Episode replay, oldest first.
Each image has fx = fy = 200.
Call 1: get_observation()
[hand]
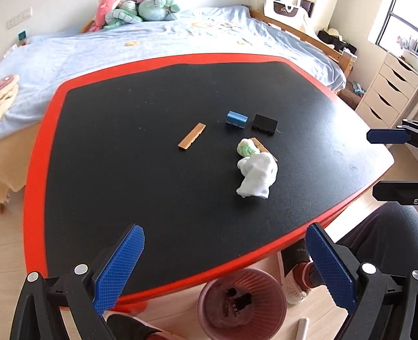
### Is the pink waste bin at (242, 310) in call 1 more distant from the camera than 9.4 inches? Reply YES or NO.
YES

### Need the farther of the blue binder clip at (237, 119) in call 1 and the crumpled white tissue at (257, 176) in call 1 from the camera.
blue binder clip

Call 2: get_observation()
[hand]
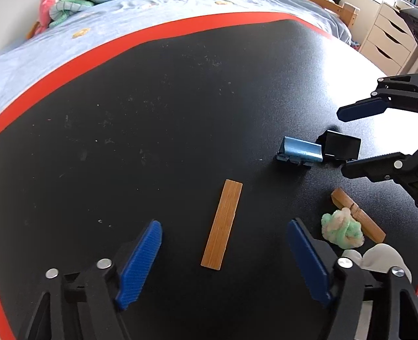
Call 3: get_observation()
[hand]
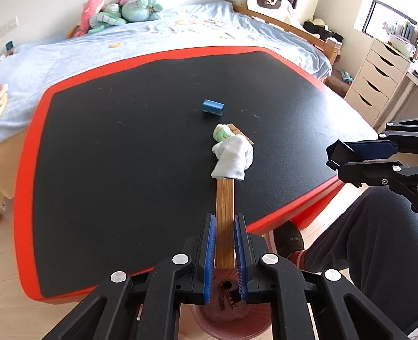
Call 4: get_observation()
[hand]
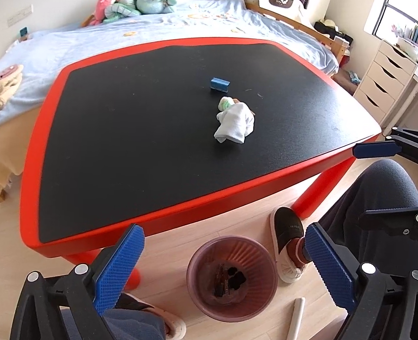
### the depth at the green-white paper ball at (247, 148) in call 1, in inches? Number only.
10.7

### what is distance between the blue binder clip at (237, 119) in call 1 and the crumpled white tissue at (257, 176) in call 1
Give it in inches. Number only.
4.9

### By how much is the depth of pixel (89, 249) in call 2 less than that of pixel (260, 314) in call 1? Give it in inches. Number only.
13.6

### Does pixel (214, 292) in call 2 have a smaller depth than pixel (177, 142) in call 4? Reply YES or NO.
YES

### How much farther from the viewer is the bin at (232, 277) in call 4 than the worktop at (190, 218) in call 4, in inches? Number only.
12.9

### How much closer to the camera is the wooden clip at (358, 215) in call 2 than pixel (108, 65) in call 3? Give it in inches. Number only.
12.6

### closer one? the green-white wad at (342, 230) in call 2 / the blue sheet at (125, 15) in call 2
green-white wad

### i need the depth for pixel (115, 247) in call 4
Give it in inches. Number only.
3.4

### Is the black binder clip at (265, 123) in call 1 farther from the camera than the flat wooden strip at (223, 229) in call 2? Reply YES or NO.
YES

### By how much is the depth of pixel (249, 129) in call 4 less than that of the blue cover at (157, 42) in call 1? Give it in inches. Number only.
18.0

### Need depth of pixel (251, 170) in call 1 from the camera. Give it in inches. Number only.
8.8

